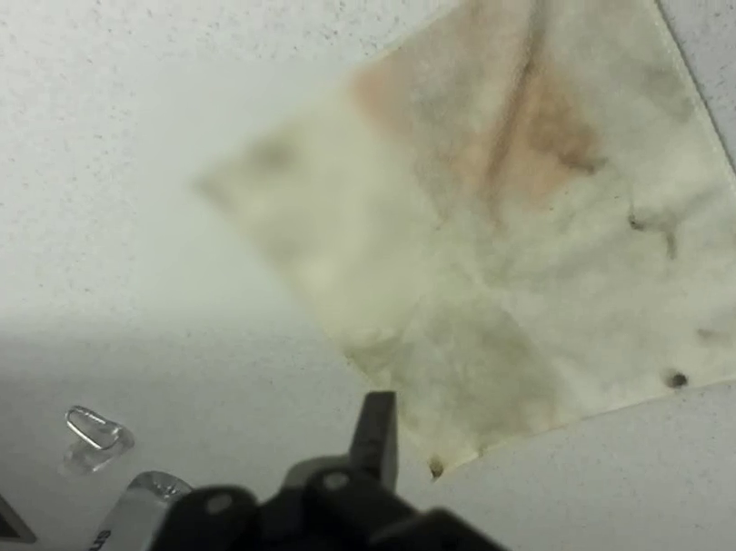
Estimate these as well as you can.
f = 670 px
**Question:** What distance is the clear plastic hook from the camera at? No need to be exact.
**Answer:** Approximately 62 cm.

